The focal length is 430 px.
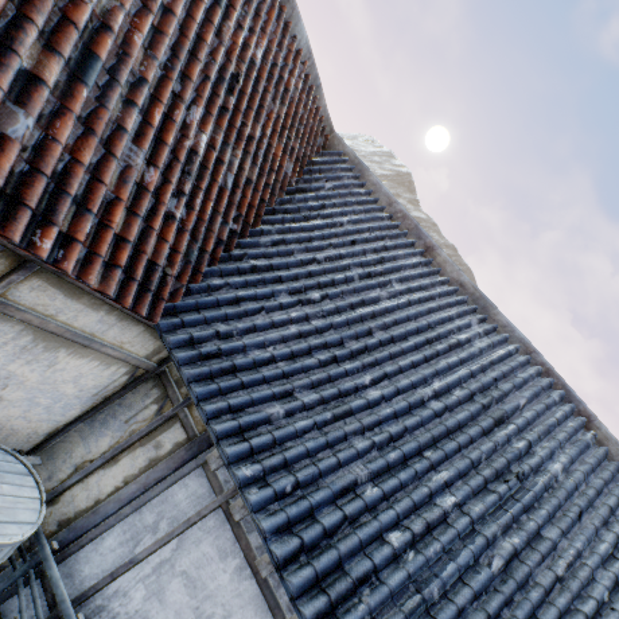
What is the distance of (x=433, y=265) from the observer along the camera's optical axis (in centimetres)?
586

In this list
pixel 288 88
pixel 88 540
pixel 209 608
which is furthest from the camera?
pixel 288 88

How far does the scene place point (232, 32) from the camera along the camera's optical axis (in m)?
4.46

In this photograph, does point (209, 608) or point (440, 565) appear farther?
point (209, 608)

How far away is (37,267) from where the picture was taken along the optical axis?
2969mm

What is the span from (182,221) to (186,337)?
104 centimetres

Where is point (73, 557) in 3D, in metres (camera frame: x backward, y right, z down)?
(-4.16, -2.20, 2.34)

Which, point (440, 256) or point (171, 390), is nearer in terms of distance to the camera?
point (171, 390)

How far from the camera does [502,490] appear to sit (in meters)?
3.68

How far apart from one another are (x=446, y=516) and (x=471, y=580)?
489 mm

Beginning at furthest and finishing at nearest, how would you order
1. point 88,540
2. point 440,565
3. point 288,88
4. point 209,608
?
point 288,88 → point 88,540 → point 209,608 → point 440,565

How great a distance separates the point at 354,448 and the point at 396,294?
2208 millimetres

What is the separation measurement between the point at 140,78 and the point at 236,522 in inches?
143

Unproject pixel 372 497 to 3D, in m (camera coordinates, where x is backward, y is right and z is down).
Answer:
(-3.27, 0.50, 1.48)

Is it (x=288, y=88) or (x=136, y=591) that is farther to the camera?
(x=288, y=88)

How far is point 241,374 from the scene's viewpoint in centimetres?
373

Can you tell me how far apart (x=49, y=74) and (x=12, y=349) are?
1934 mm

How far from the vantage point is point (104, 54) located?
3.02 m

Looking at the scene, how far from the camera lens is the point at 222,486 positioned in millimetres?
3983

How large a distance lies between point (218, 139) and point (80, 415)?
3056 mm

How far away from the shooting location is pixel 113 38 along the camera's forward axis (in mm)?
3089

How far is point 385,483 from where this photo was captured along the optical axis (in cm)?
340

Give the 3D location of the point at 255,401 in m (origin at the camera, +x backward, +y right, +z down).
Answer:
(-3.56, -0.43, 0.76)
